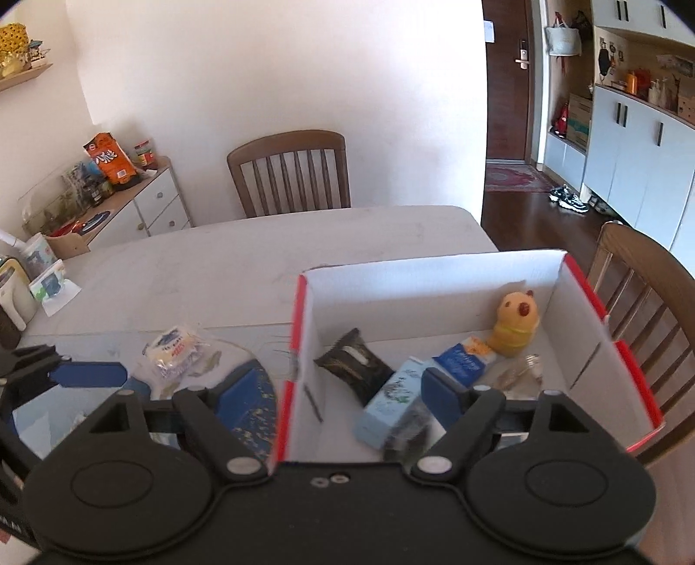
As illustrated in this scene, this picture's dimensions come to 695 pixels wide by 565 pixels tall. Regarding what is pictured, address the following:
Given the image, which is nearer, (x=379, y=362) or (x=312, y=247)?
(x=379, y=362)

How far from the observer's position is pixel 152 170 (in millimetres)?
1039

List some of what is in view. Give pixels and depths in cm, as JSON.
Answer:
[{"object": "blue tube", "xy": [465, 363], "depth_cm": 28.9}, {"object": "wrapped snack packet", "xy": [174, 348], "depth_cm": 34.2}, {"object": "pale blue carton", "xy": [391, 404], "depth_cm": 26.9}, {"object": "dark wrapped snack", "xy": [354, 363], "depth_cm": 29.4}, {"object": "yellow plush toy", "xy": [514, 324], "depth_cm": 28.1}]

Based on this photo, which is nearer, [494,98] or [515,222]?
[515,222]

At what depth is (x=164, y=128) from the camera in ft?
3.384

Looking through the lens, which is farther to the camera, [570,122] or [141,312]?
[570,122]

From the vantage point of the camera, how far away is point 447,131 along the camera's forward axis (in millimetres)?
1055

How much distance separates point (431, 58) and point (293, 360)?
1.136m

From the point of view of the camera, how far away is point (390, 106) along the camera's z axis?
1.007 metres

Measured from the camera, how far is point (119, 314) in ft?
1.562

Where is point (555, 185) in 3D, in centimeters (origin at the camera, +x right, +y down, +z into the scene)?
(182.0, -94.8, 218.5)

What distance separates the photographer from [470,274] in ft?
0.986

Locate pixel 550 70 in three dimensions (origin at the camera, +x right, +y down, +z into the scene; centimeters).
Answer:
(172.8, -187.3, 174.1)

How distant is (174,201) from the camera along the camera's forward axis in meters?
1.191

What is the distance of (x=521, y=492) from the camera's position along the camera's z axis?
0.140 ft

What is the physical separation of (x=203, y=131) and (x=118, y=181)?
38.9cm

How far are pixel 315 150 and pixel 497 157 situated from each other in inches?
88.49

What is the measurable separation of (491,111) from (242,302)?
2.864 metres
